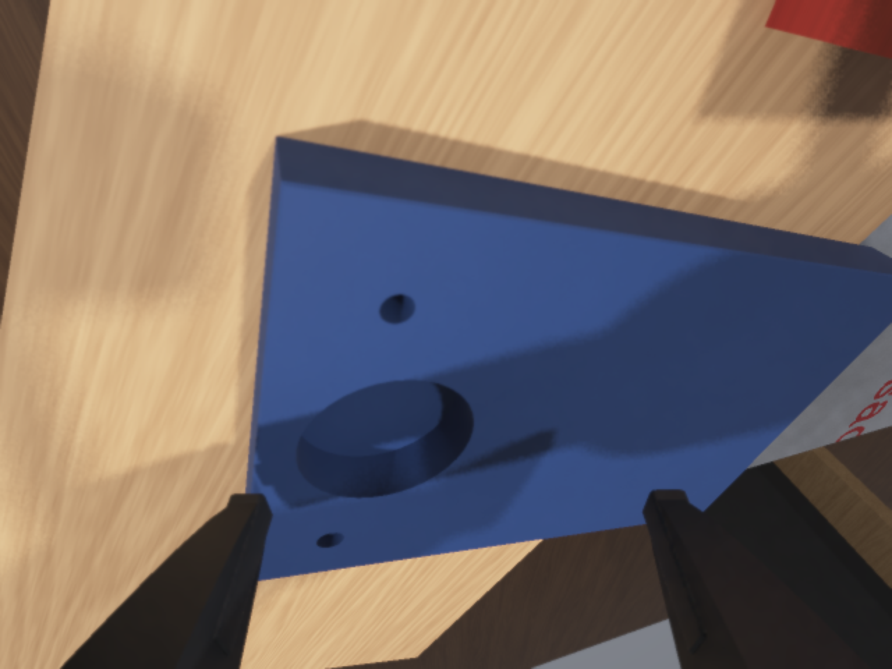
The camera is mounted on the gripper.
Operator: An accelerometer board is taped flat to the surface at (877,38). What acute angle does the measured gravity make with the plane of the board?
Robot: roughly 0 deg
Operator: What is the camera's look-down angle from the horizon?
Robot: roughly 46 deg
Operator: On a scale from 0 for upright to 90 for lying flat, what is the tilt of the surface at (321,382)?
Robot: roughly 90 deg
